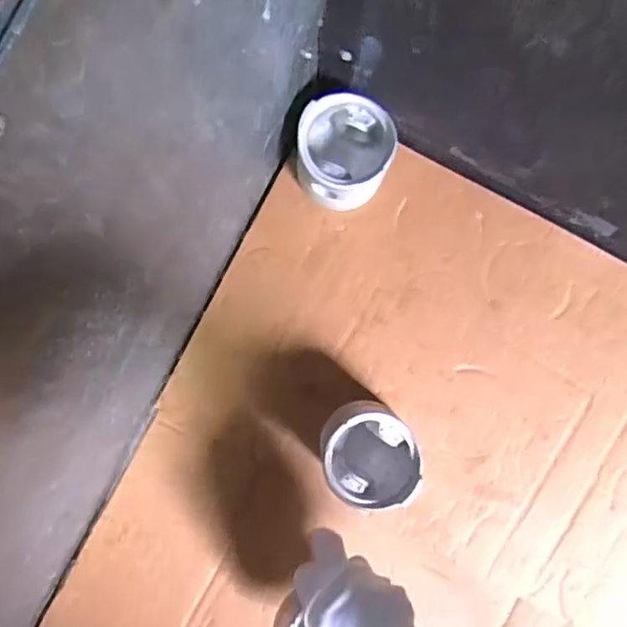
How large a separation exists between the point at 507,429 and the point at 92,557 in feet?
1.402

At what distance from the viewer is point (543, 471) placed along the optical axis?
2.033 feet

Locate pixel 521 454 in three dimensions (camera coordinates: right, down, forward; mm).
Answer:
(206, 139, 619)

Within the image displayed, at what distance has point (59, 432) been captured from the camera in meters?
0.426

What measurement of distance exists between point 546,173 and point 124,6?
45.7 cm

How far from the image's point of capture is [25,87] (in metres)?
0.179

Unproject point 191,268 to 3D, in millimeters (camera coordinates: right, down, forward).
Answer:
(-104, -38, 535)

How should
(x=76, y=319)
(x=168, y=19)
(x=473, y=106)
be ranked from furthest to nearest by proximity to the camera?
(x=473, y=106)
(x=76, y=319)
(x=168, y=19)

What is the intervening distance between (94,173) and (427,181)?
1.392 feet

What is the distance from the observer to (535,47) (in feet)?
1.301

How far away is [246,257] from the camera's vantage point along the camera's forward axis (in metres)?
0.621

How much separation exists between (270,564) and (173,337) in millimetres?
243

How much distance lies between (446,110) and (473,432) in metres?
0.307

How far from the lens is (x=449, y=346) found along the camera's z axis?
62.4cm

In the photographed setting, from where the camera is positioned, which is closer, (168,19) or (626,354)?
(168,19)

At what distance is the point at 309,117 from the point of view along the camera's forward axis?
21.36 inches

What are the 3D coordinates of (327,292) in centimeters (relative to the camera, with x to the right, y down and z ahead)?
(1.4, -2.0, 61.9)

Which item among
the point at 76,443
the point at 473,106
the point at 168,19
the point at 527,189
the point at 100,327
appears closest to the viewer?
the point at 168,19

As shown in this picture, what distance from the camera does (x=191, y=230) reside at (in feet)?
1.561

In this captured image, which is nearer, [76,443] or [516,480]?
[76,443]

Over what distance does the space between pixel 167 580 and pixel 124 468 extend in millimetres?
117

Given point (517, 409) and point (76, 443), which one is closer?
point (76, 443)

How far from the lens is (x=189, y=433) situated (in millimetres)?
619
